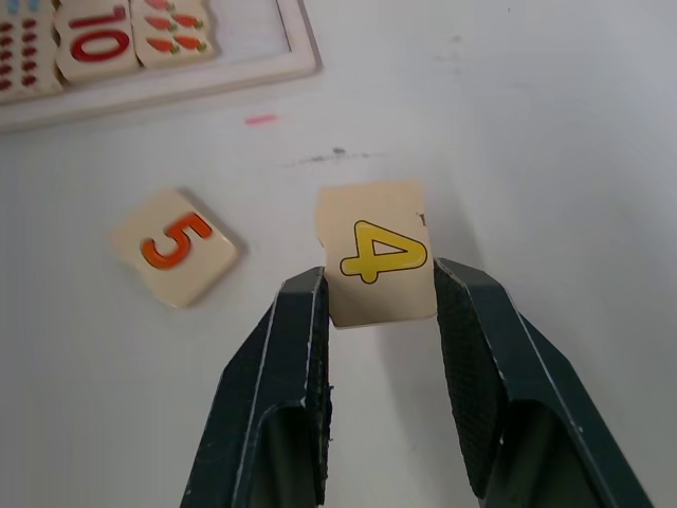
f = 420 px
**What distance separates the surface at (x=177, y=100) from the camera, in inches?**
roughly 6.0 inches

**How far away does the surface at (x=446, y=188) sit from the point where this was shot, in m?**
roughly 0.144 meters

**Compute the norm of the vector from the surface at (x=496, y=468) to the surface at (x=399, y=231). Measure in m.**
roughly 0.055 meters

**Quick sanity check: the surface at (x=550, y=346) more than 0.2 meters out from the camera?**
no

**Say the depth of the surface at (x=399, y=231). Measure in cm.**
roughly 10.2 centimeters

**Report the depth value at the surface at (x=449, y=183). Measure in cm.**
roughly 14.4 centimeters

